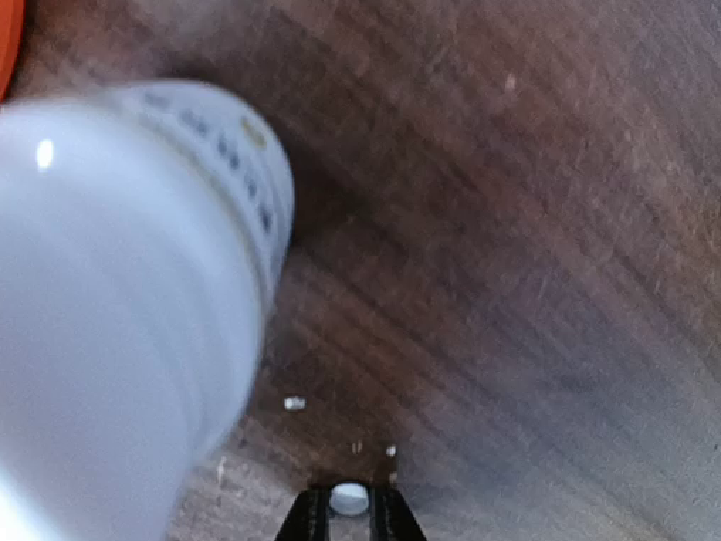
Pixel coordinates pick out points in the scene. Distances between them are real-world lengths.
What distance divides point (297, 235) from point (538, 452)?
0.219 feet

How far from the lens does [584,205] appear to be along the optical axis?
0.070 m

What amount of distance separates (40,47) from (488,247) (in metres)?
0.077

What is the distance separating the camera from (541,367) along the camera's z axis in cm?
8.2

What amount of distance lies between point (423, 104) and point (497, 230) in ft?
0.073

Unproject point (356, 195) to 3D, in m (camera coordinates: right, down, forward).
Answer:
(0.000, -0.011, 0.069)

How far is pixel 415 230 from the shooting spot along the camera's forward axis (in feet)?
0.233

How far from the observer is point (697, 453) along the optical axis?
0.097m

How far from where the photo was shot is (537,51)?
0.061 metres

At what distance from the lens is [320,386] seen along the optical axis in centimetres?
8.2

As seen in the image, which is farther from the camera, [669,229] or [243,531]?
[243,531]

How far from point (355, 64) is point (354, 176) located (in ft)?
0.052

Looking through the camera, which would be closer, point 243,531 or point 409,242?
point 409,242

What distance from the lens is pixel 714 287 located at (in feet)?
0.253

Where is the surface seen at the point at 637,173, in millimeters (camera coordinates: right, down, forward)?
(45, -15, 68)

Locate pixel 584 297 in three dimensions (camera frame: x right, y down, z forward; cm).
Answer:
(3.8, 0.5, 7.7)

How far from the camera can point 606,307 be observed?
0.255ft

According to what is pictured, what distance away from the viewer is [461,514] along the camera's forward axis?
0.098m

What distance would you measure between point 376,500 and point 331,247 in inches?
2.03

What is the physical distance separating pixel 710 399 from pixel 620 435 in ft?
0.083
